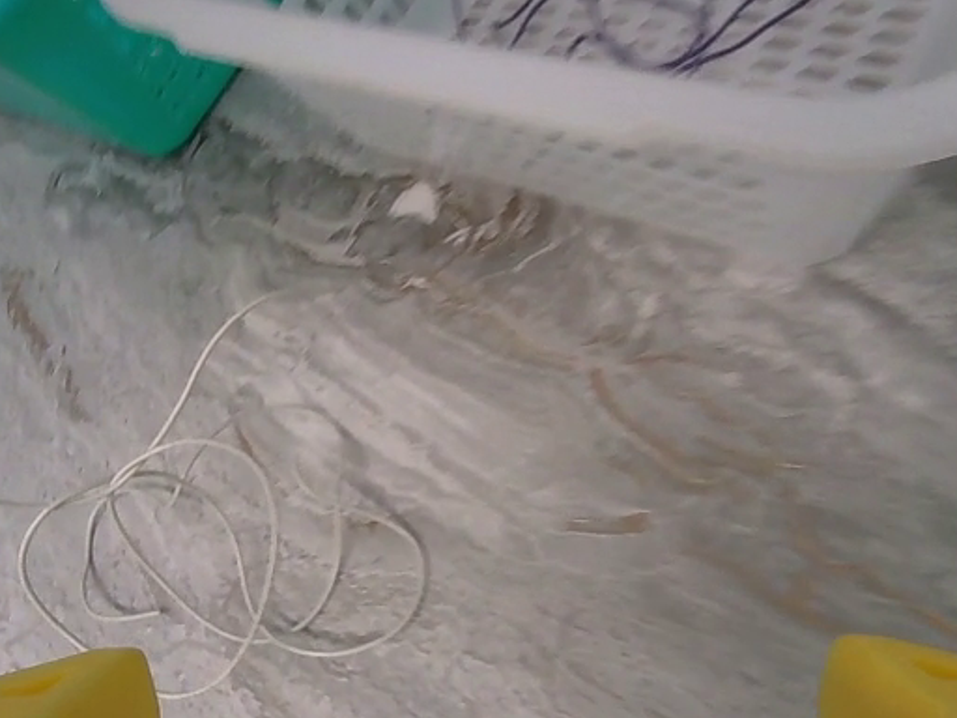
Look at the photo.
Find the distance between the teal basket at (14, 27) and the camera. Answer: About 0.247m.
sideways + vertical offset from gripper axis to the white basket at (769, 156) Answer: Right by 0.047m / up by 0.057m.
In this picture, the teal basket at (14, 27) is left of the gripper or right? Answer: Left.
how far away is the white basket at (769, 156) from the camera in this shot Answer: About 0.119m.
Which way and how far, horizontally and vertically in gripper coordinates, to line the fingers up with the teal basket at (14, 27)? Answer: Left by 0.159m / up by 0.082m.
